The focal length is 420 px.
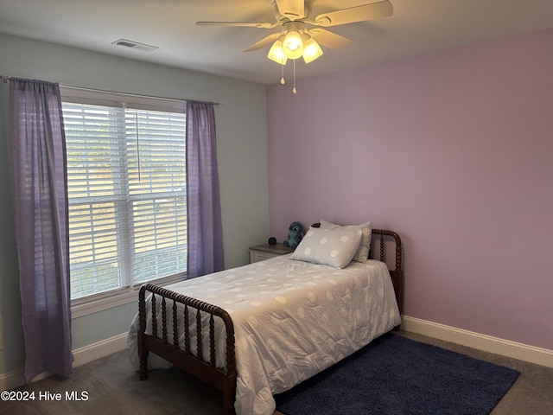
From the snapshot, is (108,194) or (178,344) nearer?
(178,344)

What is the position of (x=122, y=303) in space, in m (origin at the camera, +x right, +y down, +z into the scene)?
(-1.28, 0.79, 3.49)

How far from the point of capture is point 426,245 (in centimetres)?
357

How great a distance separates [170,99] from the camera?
3.71 meters

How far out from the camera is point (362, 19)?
212 centimetres

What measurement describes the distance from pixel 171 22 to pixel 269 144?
87.3 inches

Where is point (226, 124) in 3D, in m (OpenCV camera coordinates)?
(-0.50, -0.84, 4.23)

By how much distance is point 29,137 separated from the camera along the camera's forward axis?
2816mm

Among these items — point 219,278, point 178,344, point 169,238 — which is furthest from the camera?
point 169,238

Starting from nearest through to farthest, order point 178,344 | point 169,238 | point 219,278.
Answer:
point 178,344
point 219,278
point 169,238

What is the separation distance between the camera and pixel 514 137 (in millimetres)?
3043

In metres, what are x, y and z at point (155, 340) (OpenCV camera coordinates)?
(-0.81, 0.89, 2.83)

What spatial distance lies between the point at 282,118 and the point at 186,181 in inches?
52.1

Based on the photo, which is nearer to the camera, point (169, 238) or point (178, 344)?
point (178, 344)

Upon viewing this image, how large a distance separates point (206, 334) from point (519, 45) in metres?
2.89

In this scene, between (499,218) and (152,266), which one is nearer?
(499,218)

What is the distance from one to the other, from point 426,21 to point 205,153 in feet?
7.13

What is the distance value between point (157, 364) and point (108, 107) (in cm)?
199

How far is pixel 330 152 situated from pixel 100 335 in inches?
102

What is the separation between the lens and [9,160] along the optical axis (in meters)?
2.82

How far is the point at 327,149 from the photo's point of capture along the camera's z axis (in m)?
4.15

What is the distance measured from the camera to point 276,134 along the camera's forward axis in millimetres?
4578

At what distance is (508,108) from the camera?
3061mm
